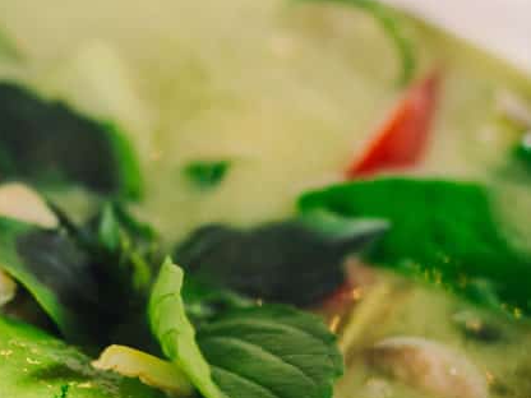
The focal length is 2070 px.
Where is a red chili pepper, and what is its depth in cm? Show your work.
Pixel: (401, 132)
Edge pixels: (356, 177), (438, 75)
Span in pixels = √((438 − 356)² + (177 − 75)²) = 131 px
True span ≈ 1.9 cm
Depth = focal length × true span ÷ span in pixels = 2070 × 1.9 ÷ 131 = 30.0 cm
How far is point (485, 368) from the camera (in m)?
0.260
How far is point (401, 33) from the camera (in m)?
0.316
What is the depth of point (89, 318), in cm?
25.1
